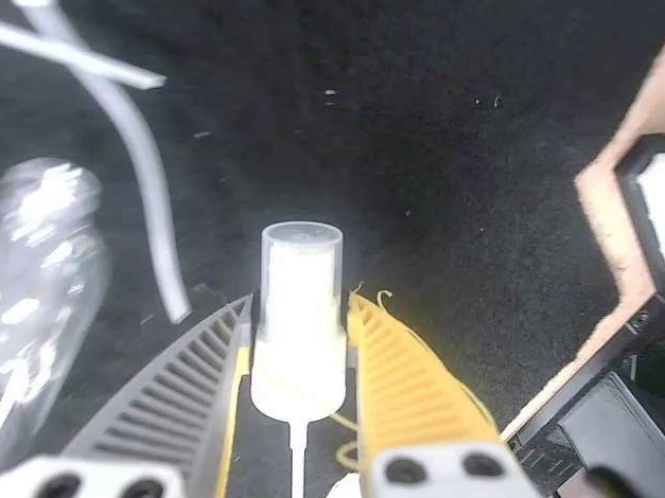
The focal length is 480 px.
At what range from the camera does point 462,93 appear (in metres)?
0.145

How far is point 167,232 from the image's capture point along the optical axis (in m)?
0.164

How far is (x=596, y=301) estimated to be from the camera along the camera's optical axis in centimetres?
18.3

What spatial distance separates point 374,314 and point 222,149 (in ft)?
0.237

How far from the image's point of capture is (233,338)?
0.373ft

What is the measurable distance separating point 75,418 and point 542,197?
0.674 ft

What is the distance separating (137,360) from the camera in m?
0.191

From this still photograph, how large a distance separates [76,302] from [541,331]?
0.176 m

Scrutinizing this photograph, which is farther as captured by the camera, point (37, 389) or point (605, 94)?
point (37, 389)

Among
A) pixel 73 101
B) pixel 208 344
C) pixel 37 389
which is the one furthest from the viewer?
pixel 37 389

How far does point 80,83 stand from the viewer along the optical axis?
0.139 m

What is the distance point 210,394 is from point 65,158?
3.89 inches

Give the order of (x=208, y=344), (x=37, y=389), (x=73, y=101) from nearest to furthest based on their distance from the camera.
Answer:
1. (x=208, y=344)
2. (x=73, y=101)
3. (x=37, y=389)

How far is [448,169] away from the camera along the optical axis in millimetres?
156

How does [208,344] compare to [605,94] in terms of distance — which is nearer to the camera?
[208,344]

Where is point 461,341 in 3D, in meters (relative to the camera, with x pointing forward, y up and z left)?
(0.191, -0.036, -0.051)

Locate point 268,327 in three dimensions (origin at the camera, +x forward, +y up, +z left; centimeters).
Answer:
(12.3, -2.0, 1.6)

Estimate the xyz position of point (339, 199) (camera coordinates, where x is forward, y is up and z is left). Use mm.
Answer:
(161, 17, -2)

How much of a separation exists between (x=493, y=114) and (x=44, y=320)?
0.174 m

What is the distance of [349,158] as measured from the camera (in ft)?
0.507

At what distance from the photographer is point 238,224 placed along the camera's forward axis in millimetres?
164

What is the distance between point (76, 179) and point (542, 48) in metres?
0.148
